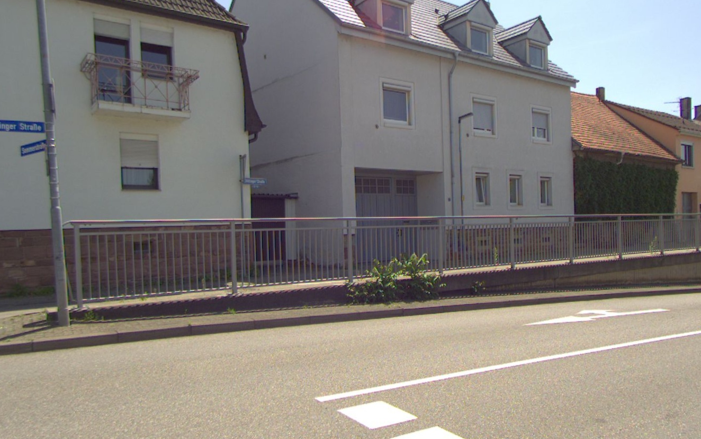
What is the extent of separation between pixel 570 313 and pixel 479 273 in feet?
8.83

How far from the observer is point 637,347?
711 cm

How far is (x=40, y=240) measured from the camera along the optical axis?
39.9ft

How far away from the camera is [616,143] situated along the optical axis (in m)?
28.0

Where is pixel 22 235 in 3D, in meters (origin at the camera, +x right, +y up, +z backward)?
(-7.58, -0.36, -11.95)

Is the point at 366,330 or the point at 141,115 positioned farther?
the point at 141,115

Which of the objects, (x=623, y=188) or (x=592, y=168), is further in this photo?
(x=623, y=188)

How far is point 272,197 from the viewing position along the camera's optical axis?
1884 cm

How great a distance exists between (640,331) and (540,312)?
203cm

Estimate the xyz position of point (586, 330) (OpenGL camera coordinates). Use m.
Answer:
(3.71, -1.68, -8.19)

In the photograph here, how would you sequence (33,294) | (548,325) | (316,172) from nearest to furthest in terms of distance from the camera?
1. (548,325)
2. (33,294)
3. (316,172)

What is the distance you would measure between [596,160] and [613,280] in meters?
12.3

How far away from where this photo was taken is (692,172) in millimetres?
33990

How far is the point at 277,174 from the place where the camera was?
20026 millimetres

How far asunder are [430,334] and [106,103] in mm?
9479

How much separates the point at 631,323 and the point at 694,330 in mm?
909

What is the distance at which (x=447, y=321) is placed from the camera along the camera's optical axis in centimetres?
886

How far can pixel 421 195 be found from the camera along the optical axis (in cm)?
2114

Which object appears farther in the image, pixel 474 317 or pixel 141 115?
pixel 141 115

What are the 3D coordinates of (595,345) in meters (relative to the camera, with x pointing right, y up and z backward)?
(3.35, -1.66, -7.12)

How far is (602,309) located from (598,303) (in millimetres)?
1197

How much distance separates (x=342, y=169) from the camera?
1742 cm

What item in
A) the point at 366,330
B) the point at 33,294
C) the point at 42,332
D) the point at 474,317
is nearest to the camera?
the point at 42,332
